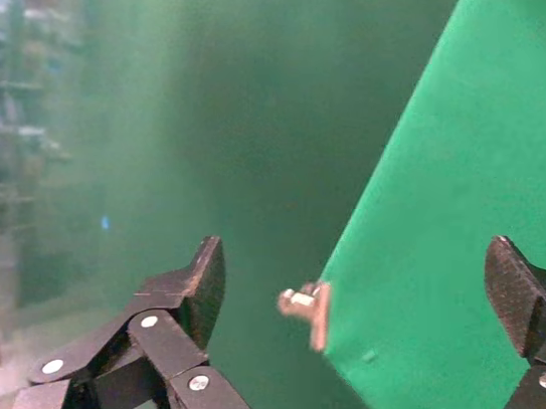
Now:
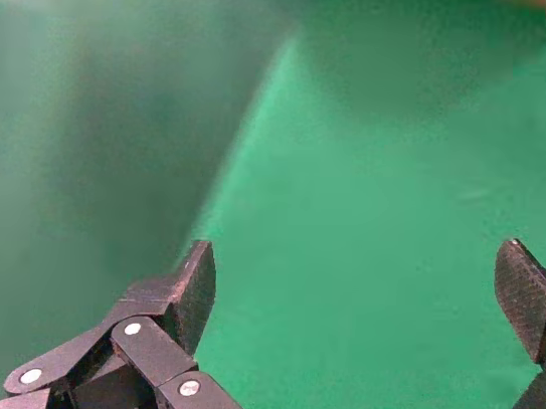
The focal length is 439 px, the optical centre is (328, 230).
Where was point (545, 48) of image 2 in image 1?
out of view
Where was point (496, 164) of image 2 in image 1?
out of view
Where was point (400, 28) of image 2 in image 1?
out of view
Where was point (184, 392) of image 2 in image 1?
on the gripper
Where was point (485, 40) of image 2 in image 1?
out of view
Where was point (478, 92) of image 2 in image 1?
out of view
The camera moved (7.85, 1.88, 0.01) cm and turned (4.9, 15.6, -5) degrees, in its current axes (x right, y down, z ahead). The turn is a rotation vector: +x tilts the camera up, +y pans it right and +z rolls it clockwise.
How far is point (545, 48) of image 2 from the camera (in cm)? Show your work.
In image 1: out of view, so can't triangulate
Depth ≈ 20.6 cm
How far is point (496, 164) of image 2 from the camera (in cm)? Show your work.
In image 1: out of view, so can't triangulate
Depth ≈ 21.9 cm
